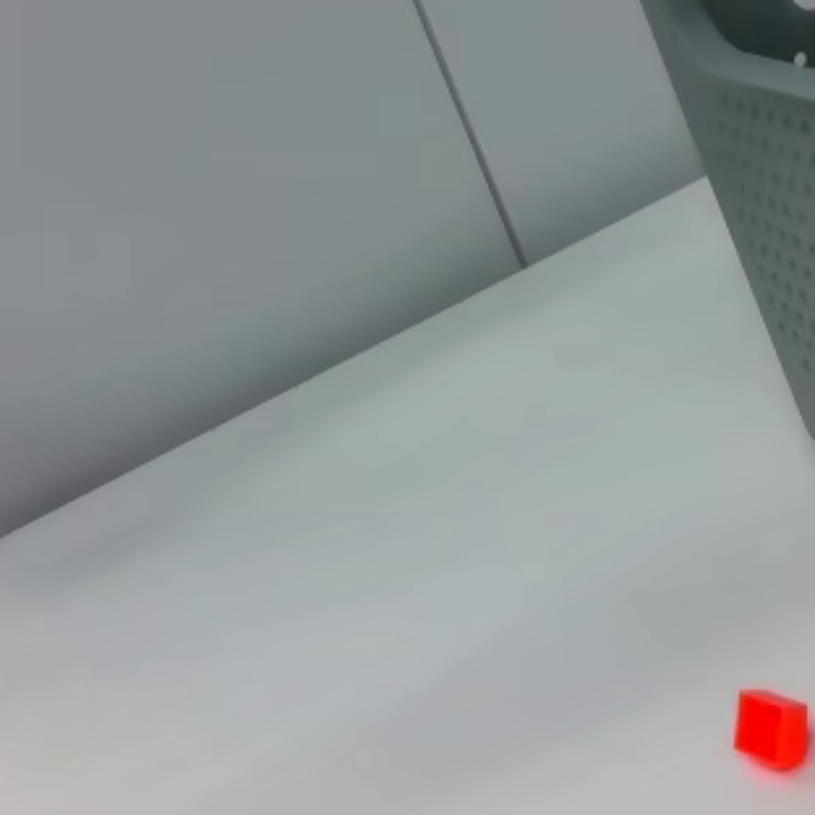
The small red block at pixel column 771, row 735 is roughly 1.9 centimeters across.
From the lens, the small red block at pixel column 771, row 735 is about 41.4 centimeters away.
